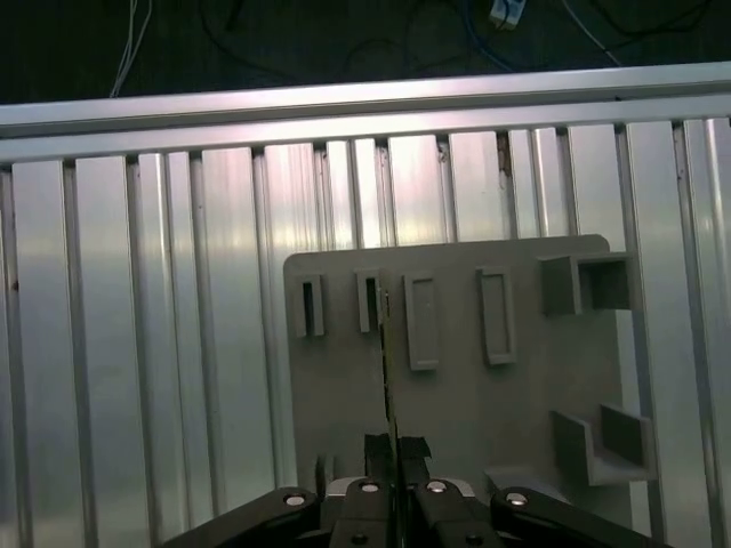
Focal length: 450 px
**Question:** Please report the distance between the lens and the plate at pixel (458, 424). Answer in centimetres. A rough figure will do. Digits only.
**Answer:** 28

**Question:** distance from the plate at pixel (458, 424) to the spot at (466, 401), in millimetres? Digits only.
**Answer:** 15

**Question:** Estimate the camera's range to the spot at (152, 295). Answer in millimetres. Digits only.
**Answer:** 284

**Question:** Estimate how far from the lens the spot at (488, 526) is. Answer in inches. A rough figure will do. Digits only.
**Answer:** 4

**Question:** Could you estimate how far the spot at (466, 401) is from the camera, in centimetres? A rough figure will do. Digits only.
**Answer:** 28

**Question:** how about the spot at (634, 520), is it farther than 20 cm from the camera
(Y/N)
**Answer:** Y

